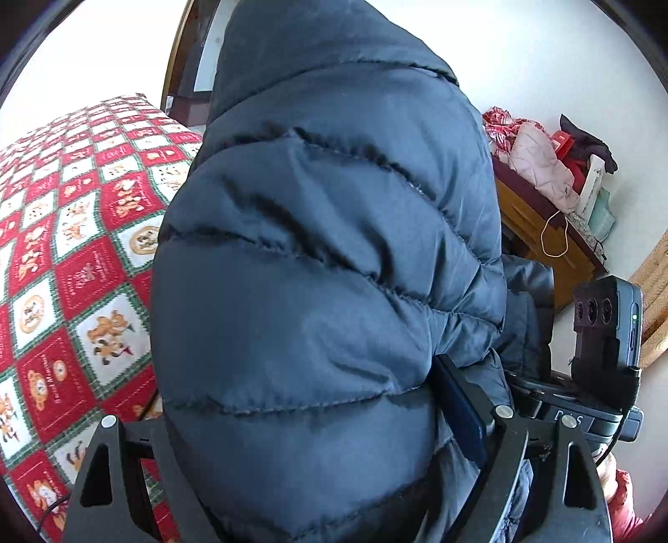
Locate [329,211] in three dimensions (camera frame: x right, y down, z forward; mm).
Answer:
(-2, -19, 61)

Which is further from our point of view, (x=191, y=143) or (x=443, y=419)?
(x=191, y=143)

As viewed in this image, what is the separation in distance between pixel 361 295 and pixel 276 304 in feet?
0.075

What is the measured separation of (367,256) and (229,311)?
38 mm

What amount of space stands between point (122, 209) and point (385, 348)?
0.355 meters

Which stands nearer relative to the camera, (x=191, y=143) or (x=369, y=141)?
(x=369, y=141)

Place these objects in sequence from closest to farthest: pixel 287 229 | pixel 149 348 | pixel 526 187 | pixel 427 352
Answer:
pixel 287 229
pixel 427 352
pixel 149 348
pixel 526 187

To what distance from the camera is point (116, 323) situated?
15.8 centimetres

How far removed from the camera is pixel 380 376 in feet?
0.235

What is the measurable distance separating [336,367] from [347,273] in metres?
0.024

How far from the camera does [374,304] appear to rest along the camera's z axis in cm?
6.9

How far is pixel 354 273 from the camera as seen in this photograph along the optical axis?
0.068 m

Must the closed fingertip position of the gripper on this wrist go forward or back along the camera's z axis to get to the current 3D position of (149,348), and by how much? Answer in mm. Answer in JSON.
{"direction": "forward", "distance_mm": 31}

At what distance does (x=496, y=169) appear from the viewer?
33.72 inches

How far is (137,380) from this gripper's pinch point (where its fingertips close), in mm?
155

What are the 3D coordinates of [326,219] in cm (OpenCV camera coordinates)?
(-0.3, -1.6, 6.1)

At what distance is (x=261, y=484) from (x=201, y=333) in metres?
0.037

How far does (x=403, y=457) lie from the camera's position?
0.216 ft

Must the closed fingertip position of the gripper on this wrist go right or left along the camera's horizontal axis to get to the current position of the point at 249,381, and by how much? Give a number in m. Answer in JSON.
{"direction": "left", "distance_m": 0.019}

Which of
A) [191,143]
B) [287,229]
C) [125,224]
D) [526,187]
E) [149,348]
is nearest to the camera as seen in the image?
[287,229]

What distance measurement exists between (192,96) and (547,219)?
13.587 feet

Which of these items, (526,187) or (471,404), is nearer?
(471,404)

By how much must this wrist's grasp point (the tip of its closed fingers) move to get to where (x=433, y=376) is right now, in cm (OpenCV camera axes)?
(3.8, 0.0, -3.8)

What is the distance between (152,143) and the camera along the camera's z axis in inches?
14.77

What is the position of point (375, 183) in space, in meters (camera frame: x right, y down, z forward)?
(0.010, -0.028, 0.065)

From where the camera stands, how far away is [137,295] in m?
0.181

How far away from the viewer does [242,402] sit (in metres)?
0.051
